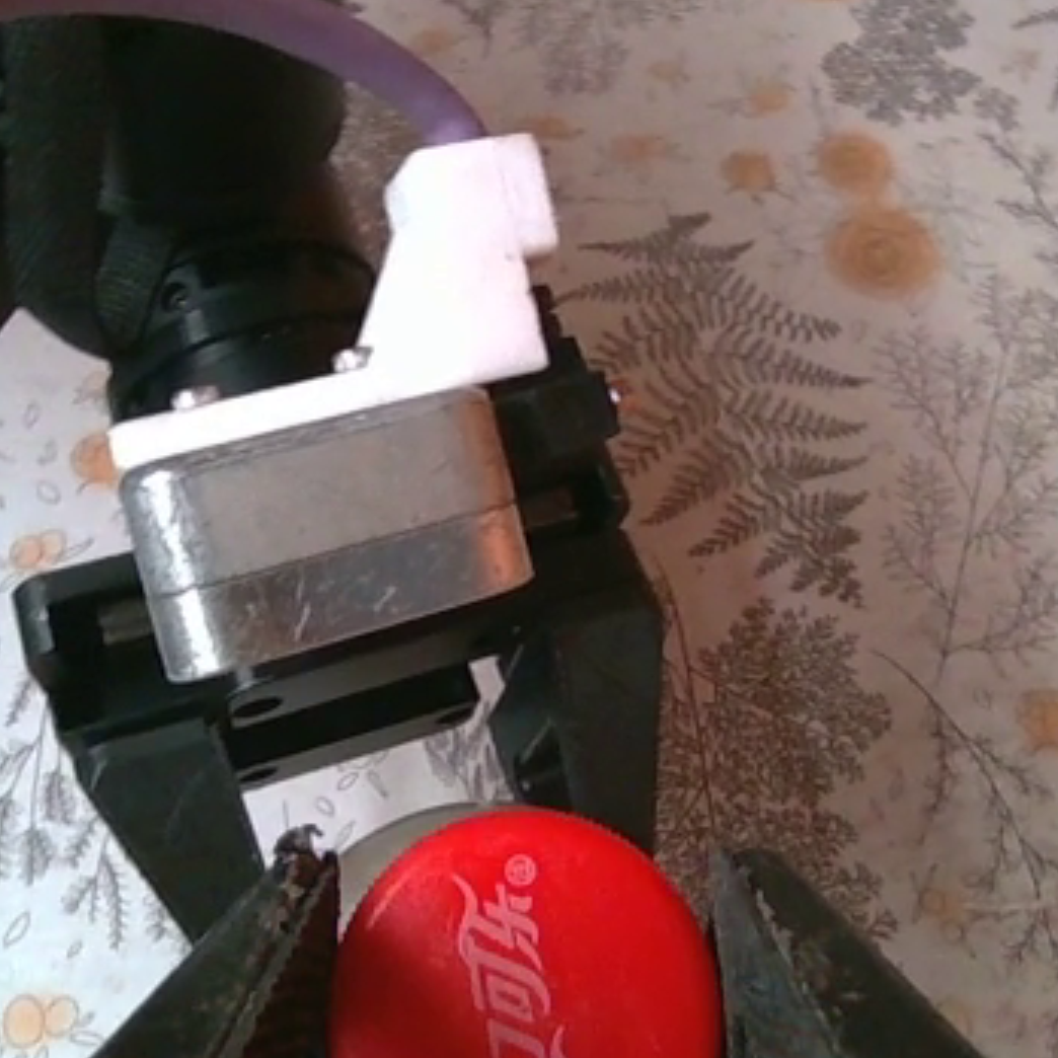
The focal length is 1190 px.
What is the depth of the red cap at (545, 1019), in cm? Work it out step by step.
Real span ~ 2.9 cm
Edges: (332, 1019), (719, 1019)
Span in the image = 719 - 332 = 387 px
Distance from the camera = focal length * real span / span in the image = 1190 * 2.9 / 387 = 8.9 cm
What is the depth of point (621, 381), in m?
0.399
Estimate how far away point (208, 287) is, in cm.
20.2
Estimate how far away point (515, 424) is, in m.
0.160
